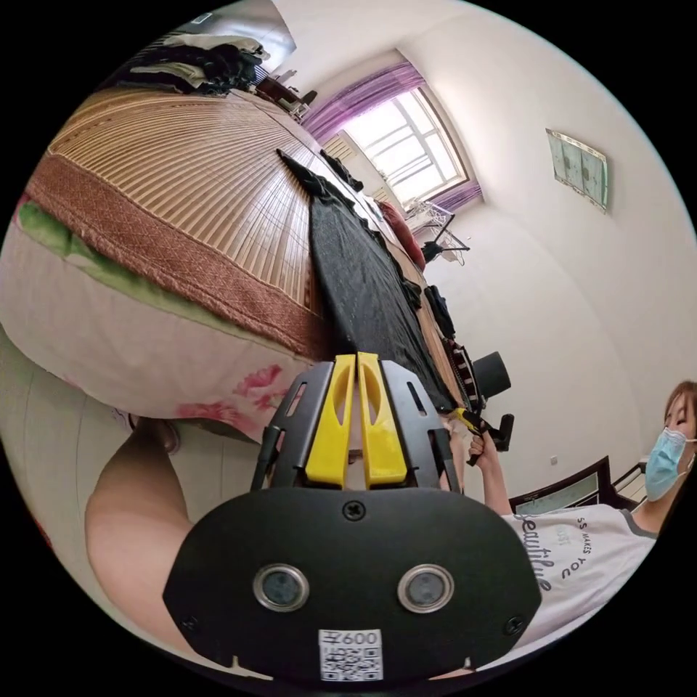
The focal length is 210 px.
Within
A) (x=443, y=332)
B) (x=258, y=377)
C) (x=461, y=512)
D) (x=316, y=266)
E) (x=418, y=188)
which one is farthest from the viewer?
(x=418, y=188)

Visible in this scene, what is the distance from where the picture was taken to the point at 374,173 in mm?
4154

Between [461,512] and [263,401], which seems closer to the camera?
[461,512]

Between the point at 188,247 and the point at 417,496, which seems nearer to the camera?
the point at 417,496

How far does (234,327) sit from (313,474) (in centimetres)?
22.0

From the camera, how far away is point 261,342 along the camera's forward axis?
25.2 cm

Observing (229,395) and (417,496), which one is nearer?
(417,496)

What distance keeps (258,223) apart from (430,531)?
17.88 inches

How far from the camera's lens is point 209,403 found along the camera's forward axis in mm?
283

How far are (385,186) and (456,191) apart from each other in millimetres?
2013

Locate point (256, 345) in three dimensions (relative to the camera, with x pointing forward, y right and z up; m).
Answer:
(0.248, -0.121, 0.013)

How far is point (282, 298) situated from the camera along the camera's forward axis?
0.298m

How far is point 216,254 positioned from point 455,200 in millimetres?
6732

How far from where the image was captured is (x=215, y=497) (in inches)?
25.85

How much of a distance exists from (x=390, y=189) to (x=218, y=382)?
646.4cm

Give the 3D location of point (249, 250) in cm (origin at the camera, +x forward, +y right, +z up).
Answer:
(28.1, -16.3, 16.9)

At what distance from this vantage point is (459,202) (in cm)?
439.5

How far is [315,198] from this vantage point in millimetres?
604

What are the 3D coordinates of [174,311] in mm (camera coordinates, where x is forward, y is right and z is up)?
(174, -195, 49)

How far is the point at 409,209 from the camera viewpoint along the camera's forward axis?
401.6cm

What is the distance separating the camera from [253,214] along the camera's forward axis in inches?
12.43

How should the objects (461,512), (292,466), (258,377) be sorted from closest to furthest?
(461,512) → (292,466) → (258,377)

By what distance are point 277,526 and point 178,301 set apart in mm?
241
